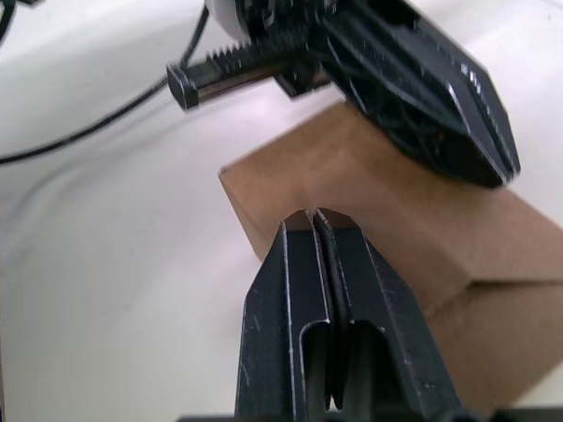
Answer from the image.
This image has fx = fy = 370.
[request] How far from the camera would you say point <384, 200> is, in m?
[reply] 0.109 metres
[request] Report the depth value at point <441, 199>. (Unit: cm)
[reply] 10.6 centimetres
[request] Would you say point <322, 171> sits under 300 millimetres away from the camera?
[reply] Yes
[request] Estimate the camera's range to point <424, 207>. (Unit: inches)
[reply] 4.1 inches
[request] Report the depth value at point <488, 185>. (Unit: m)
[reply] 0.102 metres
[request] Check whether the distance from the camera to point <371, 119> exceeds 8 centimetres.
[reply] Yes
